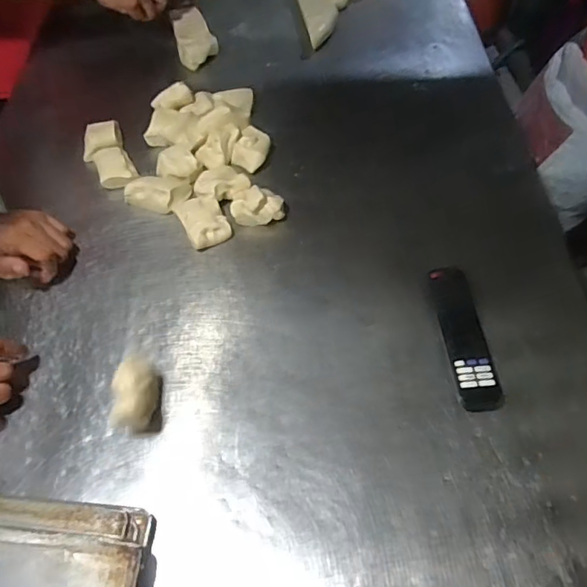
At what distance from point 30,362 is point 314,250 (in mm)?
375

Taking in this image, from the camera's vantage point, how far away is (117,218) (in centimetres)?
71.4

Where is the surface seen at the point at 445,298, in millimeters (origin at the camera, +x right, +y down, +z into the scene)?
(182, 6, 609)

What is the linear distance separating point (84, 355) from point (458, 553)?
457 mm

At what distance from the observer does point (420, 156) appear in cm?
75.7

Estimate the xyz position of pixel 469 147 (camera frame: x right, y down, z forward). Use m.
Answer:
(0.257, -0.213, 0.742)

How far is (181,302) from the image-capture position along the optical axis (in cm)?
64.0

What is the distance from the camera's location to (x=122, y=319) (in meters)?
0.631

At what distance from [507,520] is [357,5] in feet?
3.156

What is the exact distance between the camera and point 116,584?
443mm

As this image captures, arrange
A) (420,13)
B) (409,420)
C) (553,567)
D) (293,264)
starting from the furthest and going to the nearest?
(420,13) → (293,264) → (409,420) → (553,567)

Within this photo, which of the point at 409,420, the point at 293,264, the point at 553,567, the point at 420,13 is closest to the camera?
the point at 553,567

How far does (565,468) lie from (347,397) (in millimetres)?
233

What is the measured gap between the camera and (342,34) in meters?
0.959

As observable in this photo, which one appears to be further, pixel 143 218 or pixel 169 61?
pixel 169 61

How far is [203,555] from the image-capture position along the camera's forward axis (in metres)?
0.484

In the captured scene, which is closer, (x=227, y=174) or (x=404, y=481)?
(x=404, y=481)

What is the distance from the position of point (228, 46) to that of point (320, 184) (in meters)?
0.391

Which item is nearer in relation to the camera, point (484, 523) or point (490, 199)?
point (484, 523)

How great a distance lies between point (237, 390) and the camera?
0.577 meters

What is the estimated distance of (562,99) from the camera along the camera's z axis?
1.087 m

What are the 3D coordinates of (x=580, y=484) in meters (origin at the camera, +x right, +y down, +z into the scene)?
(0.290, 0.193, 0.512)

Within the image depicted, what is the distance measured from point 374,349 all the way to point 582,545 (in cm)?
27.3
